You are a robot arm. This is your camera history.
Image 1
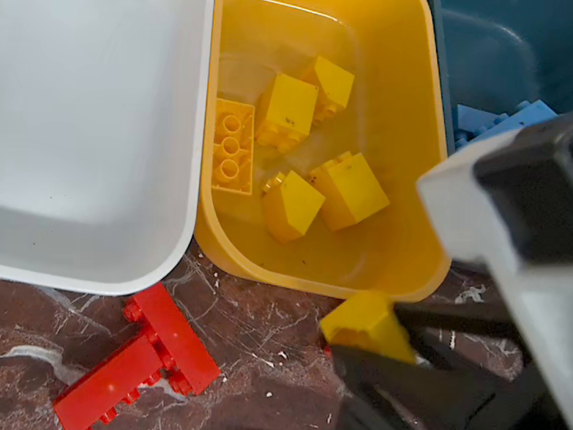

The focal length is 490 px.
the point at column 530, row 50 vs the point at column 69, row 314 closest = point at column 69, row 314
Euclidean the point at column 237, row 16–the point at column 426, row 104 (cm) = 15
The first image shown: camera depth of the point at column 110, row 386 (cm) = 27
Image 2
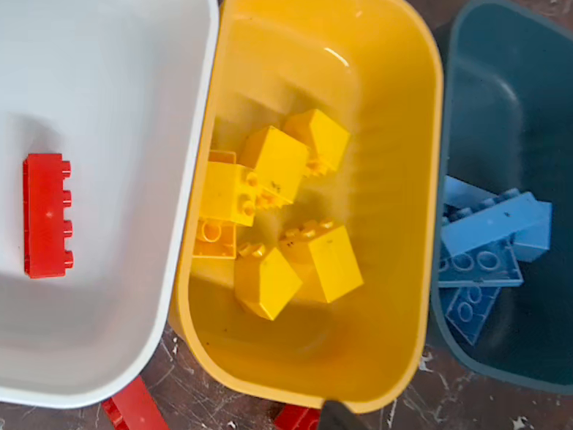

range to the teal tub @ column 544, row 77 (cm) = 49
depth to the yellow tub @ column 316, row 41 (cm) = 39
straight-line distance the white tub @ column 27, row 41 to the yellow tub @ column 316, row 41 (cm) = 22
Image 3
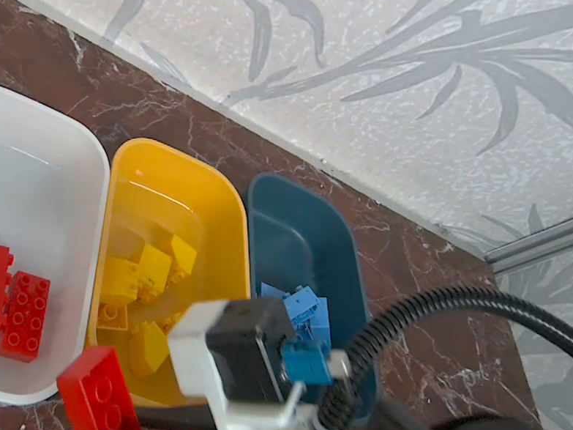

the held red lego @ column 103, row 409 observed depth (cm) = 26
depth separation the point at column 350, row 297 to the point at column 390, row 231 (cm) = 23
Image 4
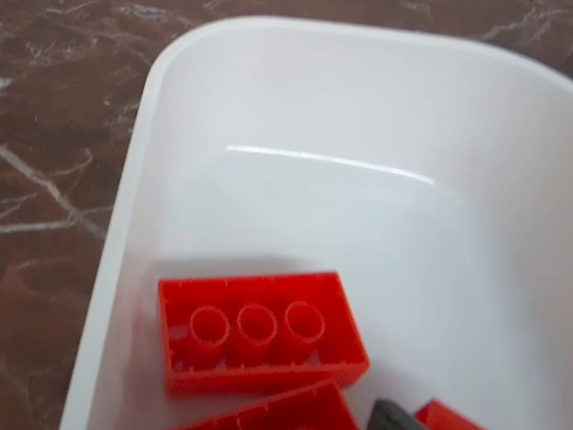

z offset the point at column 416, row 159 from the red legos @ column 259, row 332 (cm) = 8
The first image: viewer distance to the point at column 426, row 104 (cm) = 39
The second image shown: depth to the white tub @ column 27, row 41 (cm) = 27
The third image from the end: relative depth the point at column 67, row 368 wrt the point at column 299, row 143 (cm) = -11
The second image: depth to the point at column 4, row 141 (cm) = 26
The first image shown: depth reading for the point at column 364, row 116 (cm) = 43
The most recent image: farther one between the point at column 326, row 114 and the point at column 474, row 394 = point at column 326, row 114
